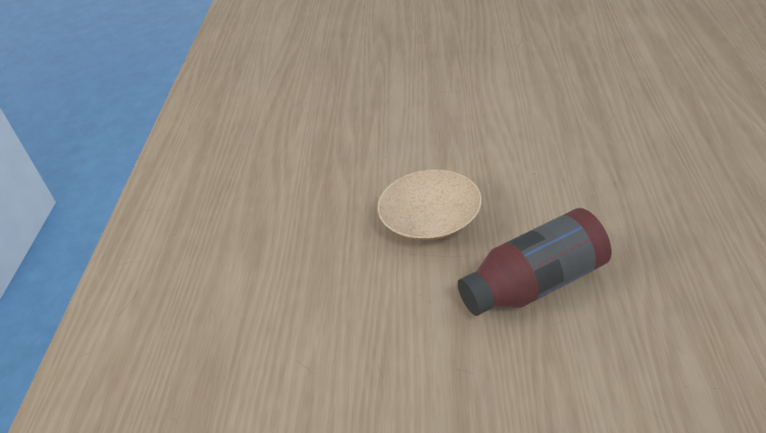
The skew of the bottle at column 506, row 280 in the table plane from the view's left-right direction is 27°.
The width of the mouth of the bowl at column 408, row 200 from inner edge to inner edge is 3.4 inches.
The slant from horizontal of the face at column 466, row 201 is 40°.
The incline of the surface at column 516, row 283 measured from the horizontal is 60°.
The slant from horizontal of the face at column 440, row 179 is 48°.
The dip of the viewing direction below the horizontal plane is 41°.
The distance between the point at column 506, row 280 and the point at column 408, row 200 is 6.2 inches.
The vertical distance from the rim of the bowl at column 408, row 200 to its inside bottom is 0.8 inches.
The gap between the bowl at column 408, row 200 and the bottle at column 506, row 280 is 1.7 inches.
